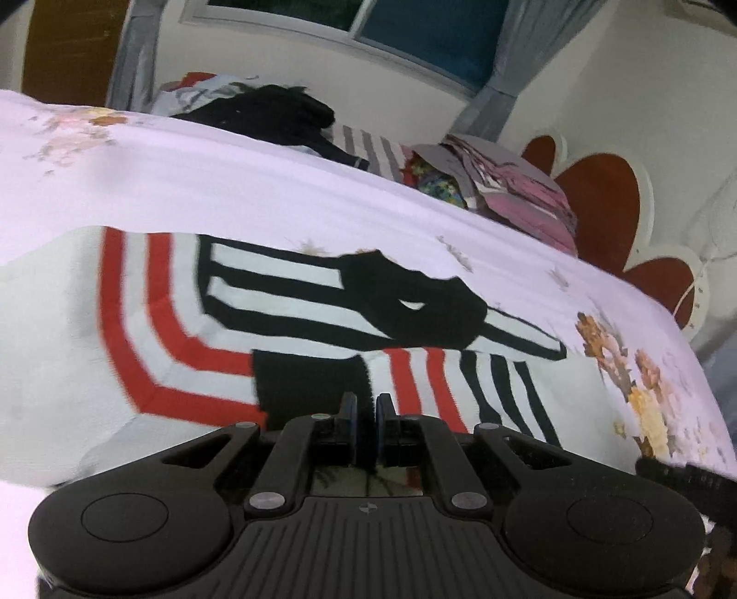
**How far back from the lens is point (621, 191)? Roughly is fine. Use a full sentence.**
Measured from the camera, point (621, 191) is 105cm away.

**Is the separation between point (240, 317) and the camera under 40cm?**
Yep.

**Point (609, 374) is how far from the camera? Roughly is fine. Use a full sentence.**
From the viewpoint of this photo, point (609, 374) is 39cm away.

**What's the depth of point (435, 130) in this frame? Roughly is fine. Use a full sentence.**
The distance between the camera and point (435, 130) comes out to 165cm.

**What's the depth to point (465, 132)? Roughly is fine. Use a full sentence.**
Along the camera's viewing axis, point (465, 132) is 160cm out.

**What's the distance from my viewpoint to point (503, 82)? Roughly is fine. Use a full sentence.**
From the viewpoint of this photo, point (503, 82) is 139cm away.

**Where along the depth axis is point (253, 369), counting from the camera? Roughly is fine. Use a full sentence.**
The camera sees point (253, 369) at a depth of 20cm.

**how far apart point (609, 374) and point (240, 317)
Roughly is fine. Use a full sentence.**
A string stretched from point (609, 374) to point (240, 317) would measure 45cm.

